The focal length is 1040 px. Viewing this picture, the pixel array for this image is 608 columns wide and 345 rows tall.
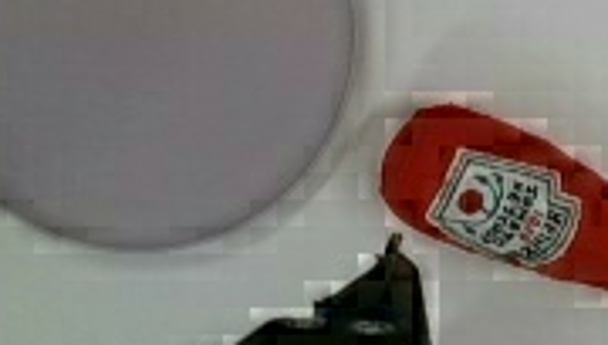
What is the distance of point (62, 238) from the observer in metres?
0.59

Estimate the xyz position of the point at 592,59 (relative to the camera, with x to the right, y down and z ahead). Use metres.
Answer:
(0.166, -0.065, 0.587)

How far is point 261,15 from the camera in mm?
577

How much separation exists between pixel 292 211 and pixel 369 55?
0.10 meters

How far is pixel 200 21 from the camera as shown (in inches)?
22.70

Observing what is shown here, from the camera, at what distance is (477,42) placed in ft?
1.93

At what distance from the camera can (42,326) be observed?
1.947 feet

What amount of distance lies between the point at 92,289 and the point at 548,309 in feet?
0.84

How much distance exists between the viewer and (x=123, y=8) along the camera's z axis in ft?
1.89

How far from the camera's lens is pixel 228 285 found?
1.946ft

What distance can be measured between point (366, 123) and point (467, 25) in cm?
8.1

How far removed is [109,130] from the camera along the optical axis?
0.58 m

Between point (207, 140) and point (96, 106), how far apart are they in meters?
0.06

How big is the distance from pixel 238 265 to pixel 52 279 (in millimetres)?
102

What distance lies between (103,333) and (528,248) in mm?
240

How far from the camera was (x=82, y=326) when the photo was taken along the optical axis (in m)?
0.59

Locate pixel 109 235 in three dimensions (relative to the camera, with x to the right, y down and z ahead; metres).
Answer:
(-0.106, 0.034, 0.581)

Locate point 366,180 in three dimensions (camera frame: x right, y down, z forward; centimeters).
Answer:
(3.6, 0.5, 59.3)
